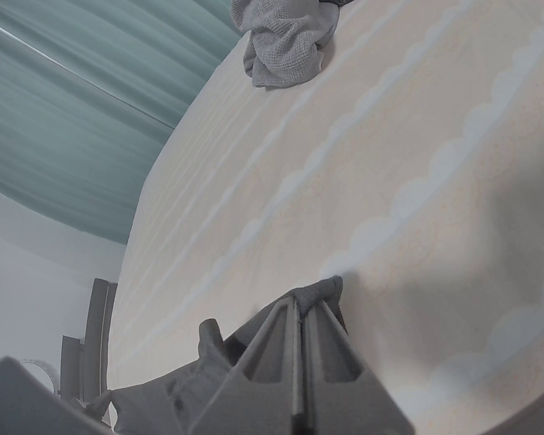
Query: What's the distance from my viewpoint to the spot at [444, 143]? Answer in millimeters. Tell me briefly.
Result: Seen from the camera, the spot at [444, 143] lies at a depth of 85 millimeters.
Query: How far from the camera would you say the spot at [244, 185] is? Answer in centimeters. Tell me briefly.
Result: From where the picture was taken, the spot at [244, 185] is about 22.3 centimeters away.
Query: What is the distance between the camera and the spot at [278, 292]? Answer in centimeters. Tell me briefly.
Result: The spot at [278, 292] lies at roughly 14.2 centimeters from the camera.
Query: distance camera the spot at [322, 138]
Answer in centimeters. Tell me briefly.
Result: Measured from the camera, the spot at [322, 138] is 15.5 centimeters away.
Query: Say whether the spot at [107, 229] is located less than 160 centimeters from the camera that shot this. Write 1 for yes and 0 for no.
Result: 0
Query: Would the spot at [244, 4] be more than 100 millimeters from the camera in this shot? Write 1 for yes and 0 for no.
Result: 1
